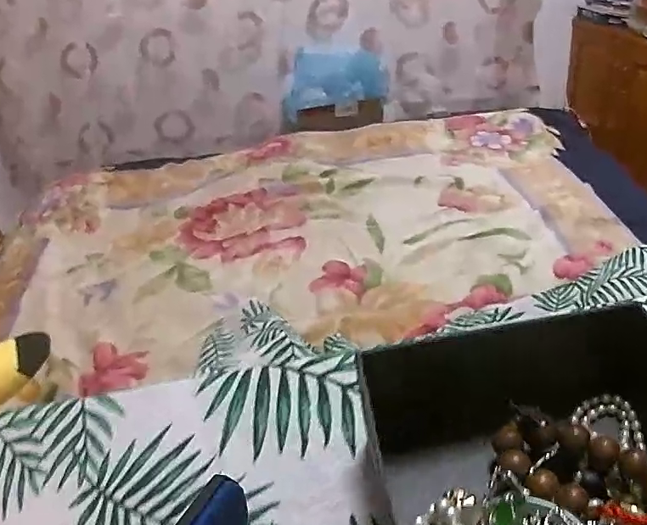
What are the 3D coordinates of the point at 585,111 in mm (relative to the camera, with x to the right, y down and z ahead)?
(1041, -661, 1910)

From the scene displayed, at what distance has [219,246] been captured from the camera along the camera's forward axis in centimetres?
97.9

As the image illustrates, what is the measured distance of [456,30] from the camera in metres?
1.838

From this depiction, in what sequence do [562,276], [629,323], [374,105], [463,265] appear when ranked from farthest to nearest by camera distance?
[374,105], [463,265], [562,276], [629,323]

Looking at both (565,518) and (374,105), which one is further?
(374,105)

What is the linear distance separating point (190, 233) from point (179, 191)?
8.57 inches

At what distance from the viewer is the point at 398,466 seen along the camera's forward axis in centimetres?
21.4

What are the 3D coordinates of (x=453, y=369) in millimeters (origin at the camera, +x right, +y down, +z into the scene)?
(52, 43, 202)

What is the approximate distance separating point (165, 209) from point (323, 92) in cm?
93.5

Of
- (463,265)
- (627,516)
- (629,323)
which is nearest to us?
(627,516)

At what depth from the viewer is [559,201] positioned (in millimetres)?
972

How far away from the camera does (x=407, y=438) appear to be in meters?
0.214

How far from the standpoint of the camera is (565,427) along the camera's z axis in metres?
0.189

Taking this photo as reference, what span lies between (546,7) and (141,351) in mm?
1967

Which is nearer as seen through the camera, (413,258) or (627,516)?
(627,516)

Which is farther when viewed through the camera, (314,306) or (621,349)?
(314,306)

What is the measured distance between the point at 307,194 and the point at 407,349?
927 mm

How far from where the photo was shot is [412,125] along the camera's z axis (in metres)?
1.331

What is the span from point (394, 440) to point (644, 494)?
0.354 ft

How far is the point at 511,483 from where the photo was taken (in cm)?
17.3

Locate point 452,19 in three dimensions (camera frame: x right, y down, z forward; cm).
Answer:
(43.7, -94.9, 181.7)

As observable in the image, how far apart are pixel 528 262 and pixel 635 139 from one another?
119.7cm

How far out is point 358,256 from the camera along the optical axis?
0.881m
